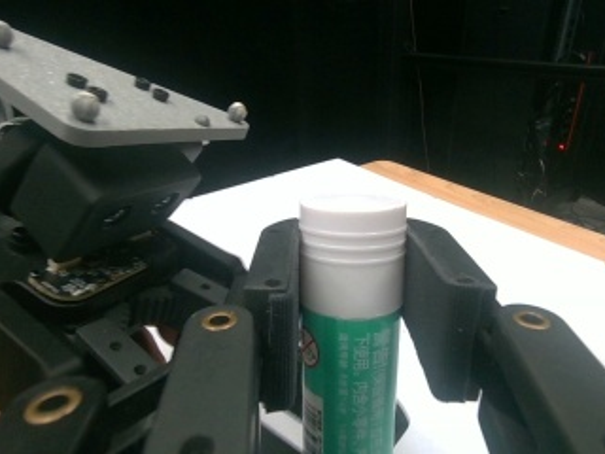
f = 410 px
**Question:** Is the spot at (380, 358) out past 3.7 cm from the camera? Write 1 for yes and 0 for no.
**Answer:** 1

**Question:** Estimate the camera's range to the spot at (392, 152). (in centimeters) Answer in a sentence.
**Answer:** Seen from the camera, the spot at (392, 152) lies at a depth of 140.8 cm.

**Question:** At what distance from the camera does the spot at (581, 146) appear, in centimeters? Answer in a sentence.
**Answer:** The distance from the camera to the spot at (581, 146) is 174.0 cm.

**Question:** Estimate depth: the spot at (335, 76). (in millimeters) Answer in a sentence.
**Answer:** The spot at (335, 76) is at a depth of 1249 mm.

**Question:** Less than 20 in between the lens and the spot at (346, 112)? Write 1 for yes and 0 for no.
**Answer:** 0

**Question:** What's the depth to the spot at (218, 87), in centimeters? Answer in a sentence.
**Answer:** The spot at (218, 87) has a depth from the camera of 104.7 cm.

